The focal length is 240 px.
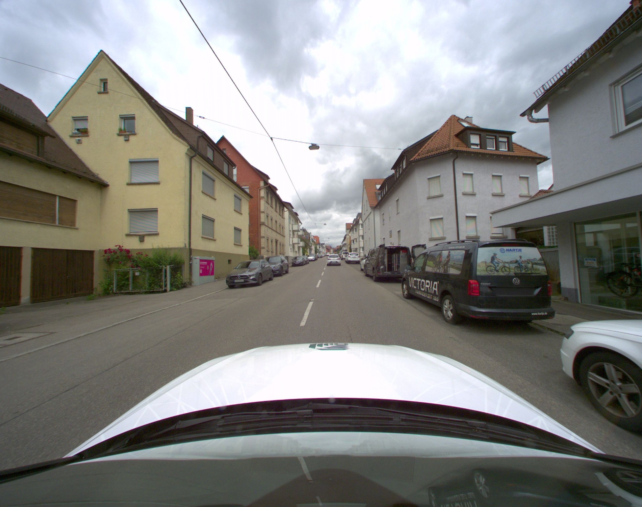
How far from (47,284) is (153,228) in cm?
489

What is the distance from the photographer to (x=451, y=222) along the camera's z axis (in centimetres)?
1632

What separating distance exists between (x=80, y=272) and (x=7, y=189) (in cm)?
451

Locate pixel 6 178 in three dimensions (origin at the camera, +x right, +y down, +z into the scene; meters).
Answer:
(-13.04, -2.98, 9.82)

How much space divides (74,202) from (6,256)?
3.79 meters

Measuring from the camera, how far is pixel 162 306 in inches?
337

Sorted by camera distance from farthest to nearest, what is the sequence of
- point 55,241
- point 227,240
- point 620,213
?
point 227,240 → point 55,241 → point 620,213

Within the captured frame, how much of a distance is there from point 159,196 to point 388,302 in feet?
45.5

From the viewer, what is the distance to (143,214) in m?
13.8

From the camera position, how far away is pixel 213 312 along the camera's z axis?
7.06m

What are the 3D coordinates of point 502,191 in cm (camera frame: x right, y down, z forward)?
(1268, -425, 1717)

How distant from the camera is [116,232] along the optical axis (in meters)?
13.7

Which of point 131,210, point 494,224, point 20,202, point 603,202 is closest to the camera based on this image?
point 603,202

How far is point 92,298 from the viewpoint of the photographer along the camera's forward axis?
38.8 feet

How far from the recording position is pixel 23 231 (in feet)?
33.8

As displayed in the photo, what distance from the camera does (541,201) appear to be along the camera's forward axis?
20.2ft

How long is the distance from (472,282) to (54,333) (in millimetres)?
9411

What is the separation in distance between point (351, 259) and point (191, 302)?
88.7ft

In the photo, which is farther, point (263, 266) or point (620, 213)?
point (263, 266)

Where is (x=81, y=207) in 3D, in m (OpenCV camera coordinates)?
(-12.94, -2.32, 12.75)

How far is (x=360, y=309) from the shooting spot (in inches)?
260

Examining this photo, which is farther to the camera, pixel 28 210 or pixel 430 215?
pixel 430 215

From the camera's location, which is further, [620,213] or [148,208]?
[148,208]
